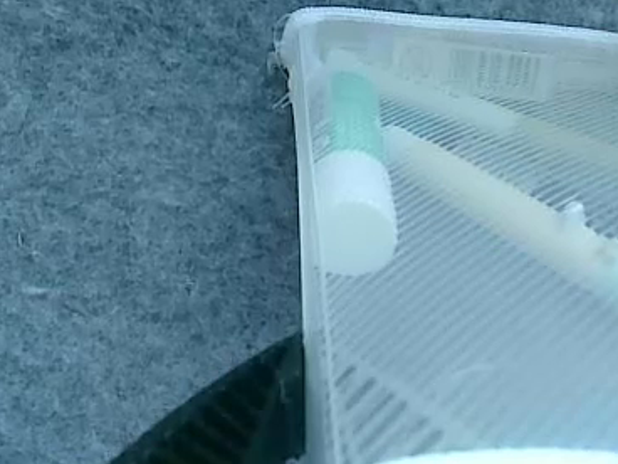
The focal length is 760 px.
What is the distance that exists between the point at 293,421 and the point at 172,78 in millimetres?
181

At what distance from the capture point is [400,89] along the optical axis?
0.866 feet

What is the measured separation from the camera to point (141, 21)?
273 mm

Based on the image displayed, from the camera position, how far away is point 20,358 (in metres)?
0.287

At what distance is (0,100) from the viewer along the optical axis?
10.83 inches

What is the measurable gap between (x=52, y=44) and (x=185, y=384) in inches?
5.20

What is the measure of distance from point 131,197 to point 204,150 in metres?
0.032

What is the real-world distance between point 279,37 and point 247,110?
0.028 metres

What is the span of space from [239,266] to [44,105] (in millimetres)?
89

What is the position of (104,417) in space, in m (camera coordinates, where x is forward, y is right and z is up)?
(0.293, -0.078, -0.071)

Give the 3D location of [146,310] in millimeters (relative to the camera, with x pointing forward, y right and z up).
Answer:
(288, -61, -29)

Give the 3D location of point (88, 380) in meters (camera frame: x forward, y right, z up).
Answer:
(0.290, -0.083, -0.056)

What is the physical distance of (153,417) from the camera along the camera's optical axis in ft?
0.964

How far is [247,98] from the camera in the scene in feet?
0.913

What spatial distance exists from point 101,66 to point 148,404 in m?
0.126

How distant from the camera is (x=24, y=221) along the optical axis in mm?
281

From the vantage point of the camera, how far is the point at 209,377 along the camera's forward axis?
292 mm

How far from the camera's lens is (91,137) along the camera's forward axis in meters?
0.278
